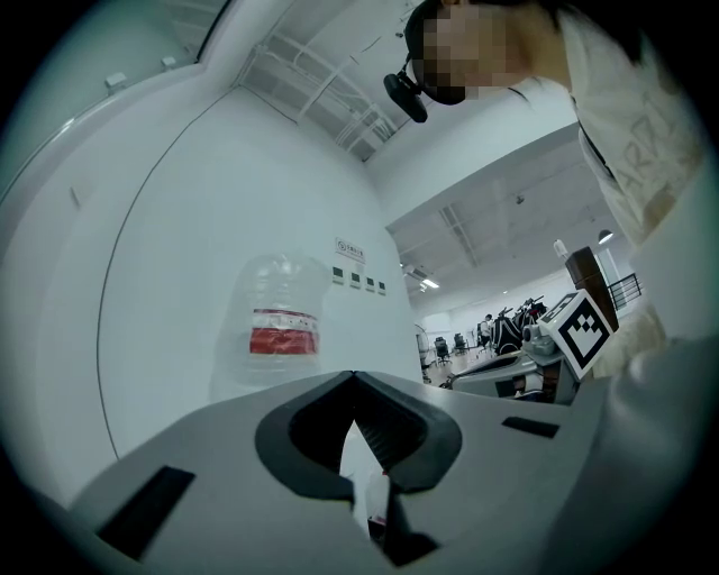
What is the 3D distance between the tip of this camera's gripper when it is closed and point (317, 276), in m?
0.428

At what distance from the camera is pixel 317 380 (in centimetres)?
8.7

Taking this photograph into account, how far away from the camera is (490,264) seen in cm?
426.3

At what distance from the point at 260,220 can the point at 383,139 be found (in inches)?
81.49

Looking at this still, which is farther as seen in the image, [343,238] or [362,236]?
[362,236]

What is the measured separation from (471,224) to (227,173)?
13.621ft

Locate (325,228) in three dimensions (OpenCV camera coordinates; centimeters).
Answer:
(-20.1, -35.9, 99.2)

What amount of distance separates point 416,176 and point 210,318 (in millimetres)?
1933

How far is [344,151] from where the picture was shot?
1738 mm

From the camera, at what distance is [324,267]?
536 millimetres

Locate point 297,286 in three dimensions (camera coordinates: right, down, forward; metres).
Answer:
(-0.163, 0.000, 0.436)

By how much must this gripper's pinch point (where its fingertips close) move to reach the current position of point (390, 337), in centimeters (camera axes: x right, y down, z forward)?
(21.0, 28.9, 100.0)

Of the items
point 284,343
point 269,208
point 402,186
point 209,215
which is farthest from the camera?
point 402,186

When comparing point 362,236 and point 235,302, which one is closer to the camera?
point 235,302

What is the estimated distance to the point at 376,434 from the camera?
7.7 cm

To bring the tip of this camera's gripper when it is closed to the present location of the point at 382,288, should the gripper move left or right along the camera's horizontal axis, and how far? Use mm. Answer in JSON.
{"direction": "right", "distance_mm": 173}

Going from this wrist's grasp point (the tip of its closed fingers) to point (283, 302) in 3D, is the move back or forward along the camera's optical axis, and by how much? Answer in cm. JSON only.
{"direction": "forward", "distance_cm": 28.3}

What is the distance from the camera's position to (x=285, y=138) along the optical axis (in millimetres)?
998

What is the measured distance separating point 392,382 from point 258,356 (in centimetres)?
37.4

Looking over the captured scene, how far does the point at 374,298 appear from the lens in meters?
1.129

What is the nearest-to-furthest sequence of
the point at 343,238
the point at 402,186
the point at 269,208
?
the point at 269,208 → the point at 343,238 → the point at 402,186

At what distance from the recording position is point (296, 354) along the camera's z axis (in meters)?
0.369

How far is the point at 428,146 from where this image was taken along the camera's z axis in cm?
140.0

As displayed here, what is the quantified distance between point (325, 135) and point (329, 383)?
232.9cm

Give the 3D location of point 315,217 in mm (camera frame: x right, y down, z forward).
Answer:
(-259, -421, 959)

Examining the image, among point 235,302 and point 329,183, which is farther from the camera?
point 329,183

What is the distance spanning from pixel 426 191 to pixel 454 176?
11.23 inches
